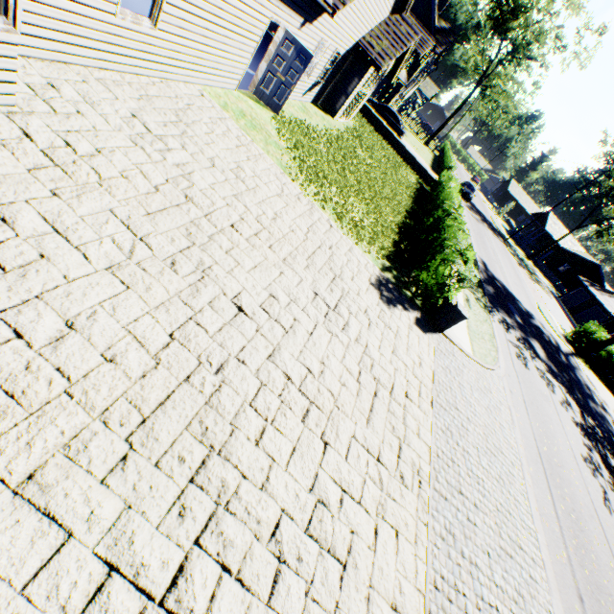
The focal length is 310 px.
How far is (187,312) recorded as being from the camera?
169 inches

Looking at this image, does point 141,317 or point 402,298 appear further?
point 402,298

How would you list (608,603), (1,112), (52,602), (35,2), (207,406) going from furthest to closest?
(608,603) > (35,2) > (1,112) > (207,406) > (52,602)

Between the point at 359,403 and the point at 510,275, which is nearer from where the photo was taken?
the point at 359,403

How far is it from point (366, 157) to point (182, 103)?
12001 mm

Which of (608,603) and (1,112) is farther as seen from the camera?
(608,603)

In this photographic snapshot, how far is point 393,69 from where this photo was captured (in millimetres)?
18344

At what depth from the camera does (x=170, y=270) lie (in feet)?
14.8

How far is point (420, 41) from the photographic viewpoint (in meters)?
26.0

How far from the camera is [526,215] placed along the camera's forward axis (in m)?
76.2

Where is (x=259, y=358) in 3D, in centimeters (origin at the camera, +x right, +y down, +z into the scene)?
(-72, 77, 463)

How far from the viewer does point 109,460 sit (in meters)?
2.87

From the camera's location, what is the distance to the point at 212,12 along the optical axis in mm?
7234

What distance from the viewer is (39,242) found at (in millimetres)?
3576

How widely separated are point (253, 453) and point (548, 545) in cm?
737

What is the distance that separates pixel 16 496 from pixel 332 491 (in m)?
3.30

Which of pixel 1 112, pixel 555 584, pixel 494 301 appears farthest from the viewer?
pixel 494 301

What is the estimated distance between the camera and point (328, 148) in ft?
43.4

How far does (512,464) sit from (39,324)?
9.82m

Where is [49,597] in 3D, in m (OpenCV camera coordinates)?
(-1.87, 2.10, 2.23)

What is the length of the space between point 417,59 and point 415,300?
29985 millimetres

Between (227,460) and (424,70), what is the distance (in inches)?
1754

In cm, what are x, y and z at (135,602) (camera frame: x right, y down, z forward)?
(-138, 238, 247)
